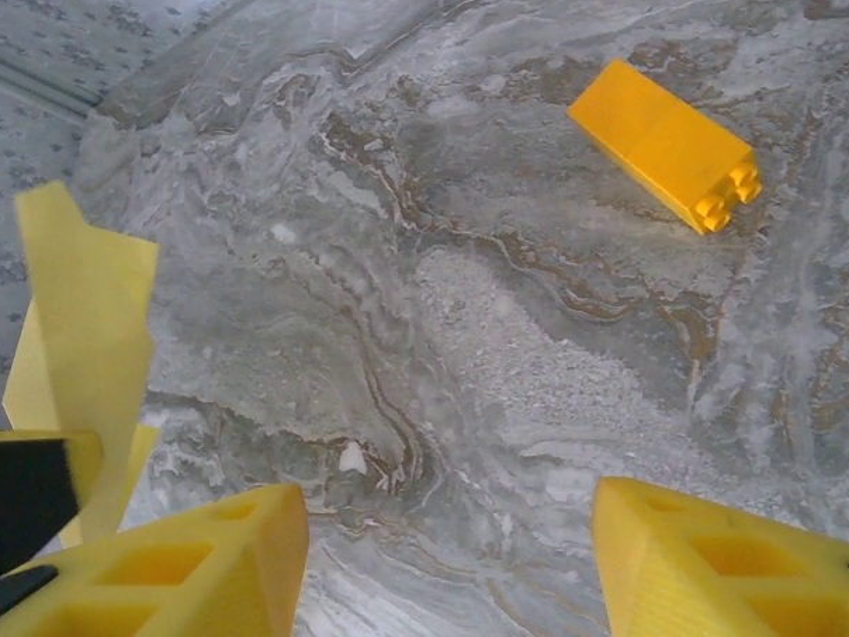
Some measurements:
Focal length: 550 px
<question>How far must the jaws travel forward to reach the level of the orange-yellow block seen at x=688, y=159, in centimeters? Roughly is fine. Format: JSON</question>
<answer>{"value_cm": 15}</answer>
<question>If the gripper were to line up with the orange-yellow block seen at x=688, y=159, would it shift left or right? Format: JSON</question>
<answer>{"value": "right"}</answer>
